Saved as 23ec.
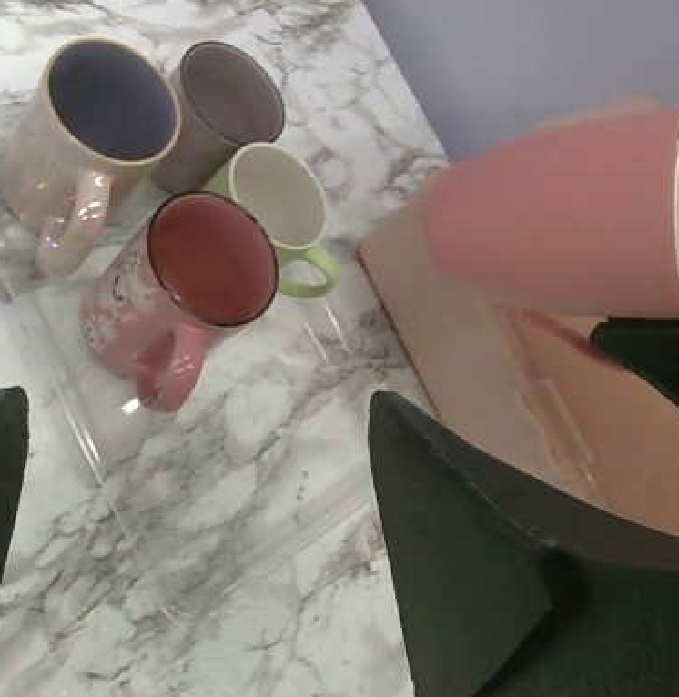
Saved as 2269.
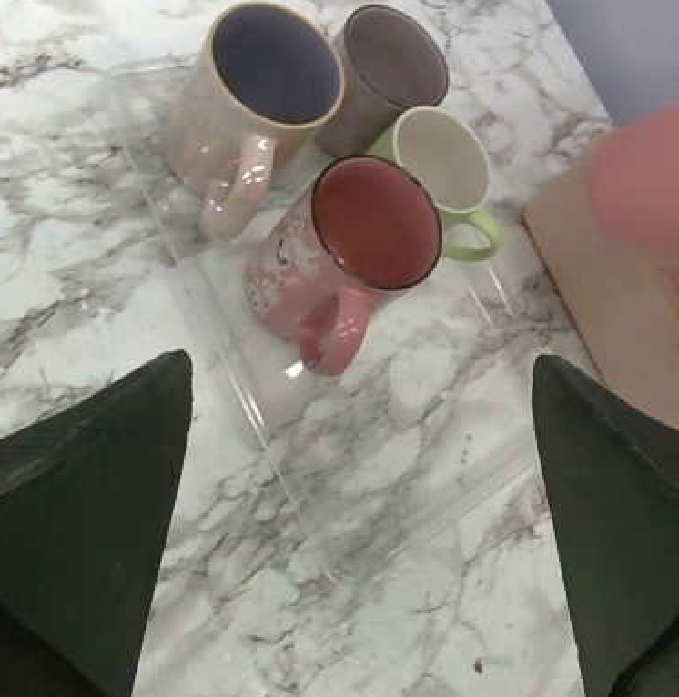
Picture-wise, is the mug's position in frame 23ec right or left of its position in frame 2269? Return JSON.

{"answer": "left"}

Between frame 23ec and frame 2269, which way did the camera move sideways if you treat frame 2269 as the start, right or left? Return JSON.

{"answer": "right"}

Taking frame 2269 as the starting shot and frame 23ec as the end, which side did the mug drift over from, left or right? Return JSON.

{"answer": "right"}

